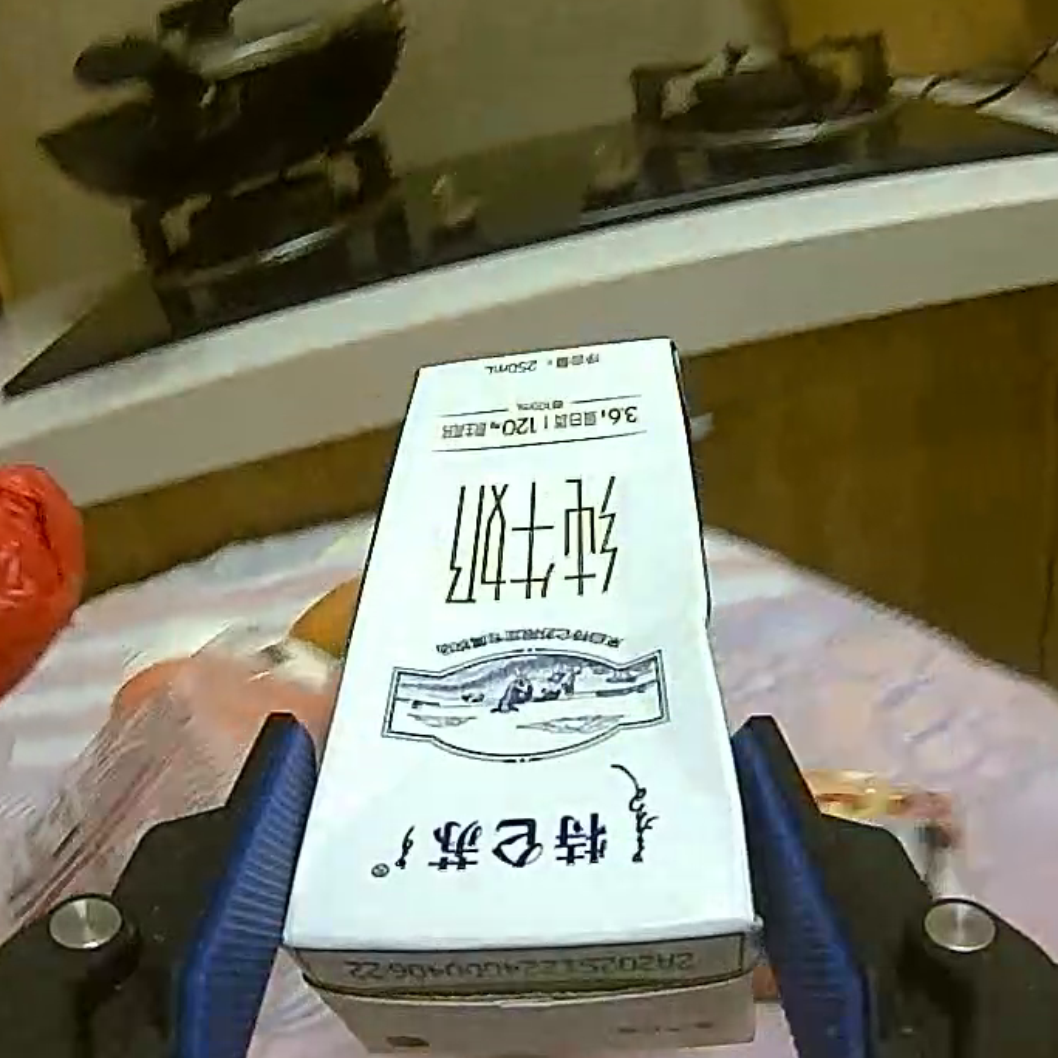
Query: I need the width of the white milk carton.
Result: About 4.8 cm across.
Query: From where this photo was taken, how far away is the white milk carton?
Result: Somewhere near 10.1 cm.
